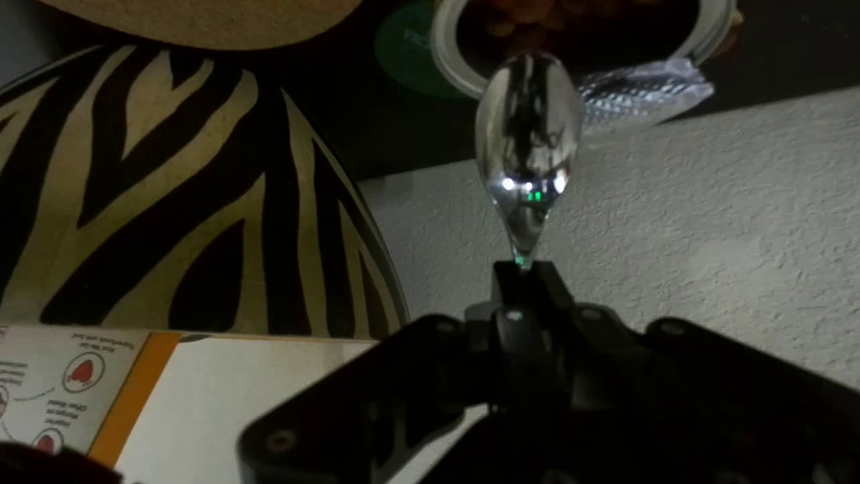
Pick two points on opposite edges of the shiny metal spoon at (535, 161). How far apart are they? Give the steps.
True span ~ 3.2 cm
Opposite edges: (476, 144), (570, 172)
Span in the image = sqrt((570 - 476)**2 + (172 - 144)**2) = 98 px
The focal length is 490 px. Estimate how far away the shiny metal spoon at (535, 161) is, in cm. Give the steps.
Distance from the camera = focal length * true span / span in the image = 490 * 3.2 / 98 = 16.0 cm
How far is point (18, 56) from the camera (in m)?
0.280
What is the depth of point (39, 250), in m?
0.173
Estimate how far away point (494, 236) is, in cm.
38.3
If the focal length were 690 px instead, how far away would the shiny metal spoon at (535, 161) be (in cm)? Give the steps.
Distance from the camera = focal length * true span / span in the image = 690 * 3.2 / 98 = 22.5 cm
